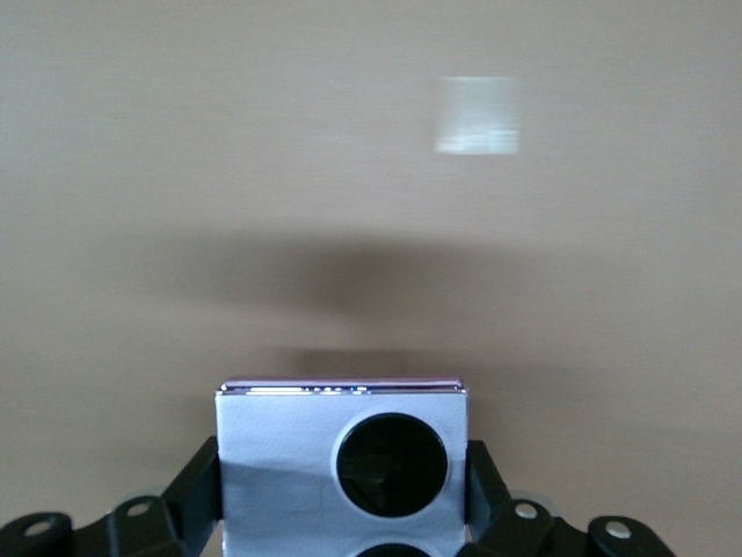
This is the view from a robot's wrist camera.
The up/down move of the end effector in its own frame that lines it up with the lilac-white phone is 18 mm up.
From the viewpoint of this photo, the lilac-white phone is 129 mm away.
